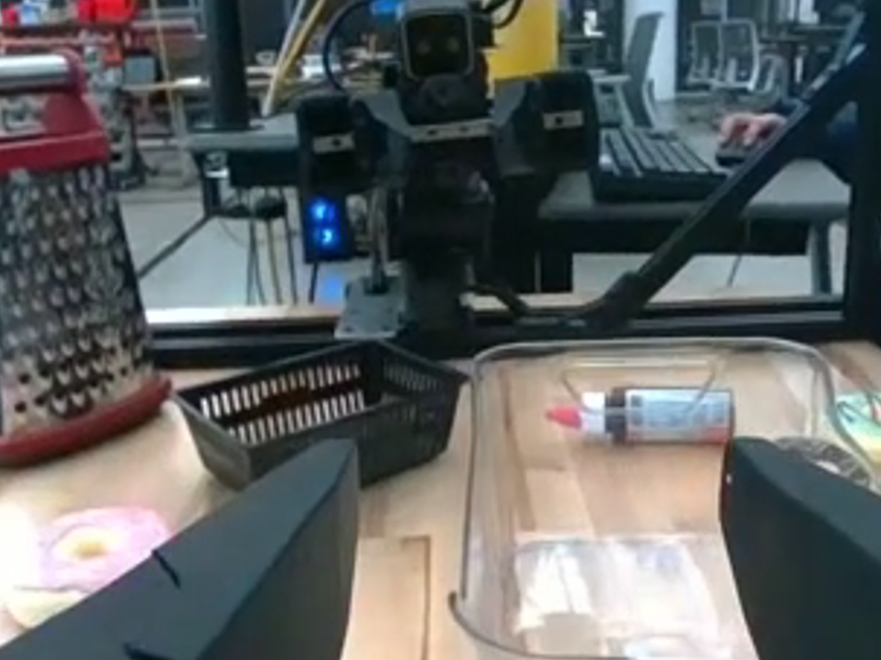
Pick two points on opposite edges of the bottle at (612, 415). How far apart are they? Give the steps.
True size ~ 12.1 cm
Edge pixels: (548, 415), (731, 415)
Size in pixels = 731 - 548 = 183 px
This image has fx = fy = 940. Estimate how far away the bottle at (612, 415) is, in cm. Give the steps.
Distance from the camera = focal length * true size / size in pixels = 940 * 12.1 / 183 = 62.2 cm
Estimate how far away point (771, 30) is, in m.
4.72
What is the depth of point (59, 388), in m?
0.61
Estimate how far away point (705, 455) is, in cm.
58.6
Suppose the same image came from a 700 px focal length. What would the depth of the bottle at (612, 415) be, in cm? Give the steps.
Distance from the camera = focal length * true size / size in pixels = 700 * 12.1 / 183 = 46.3 cm
